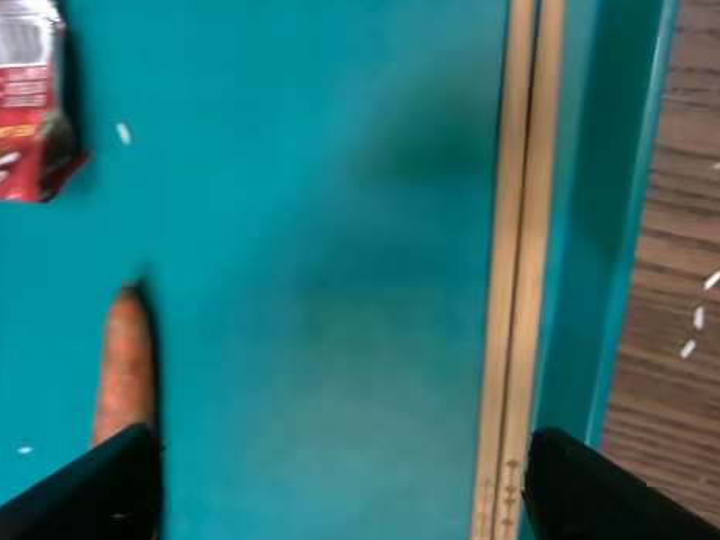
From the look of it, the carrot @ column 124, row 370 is 17 centimeters from the camera.
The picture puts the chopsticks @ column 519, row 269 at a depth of 15 centimeters.
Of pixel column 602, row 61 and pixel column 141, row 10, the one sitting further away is pixel column 141, row 10.
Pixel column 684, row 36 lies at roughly 13 centimeters from the camera.
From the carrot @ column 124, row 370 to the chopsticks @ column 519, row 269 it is 13 centimeters.
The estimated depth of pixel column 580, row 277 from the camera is 14 centimeters.
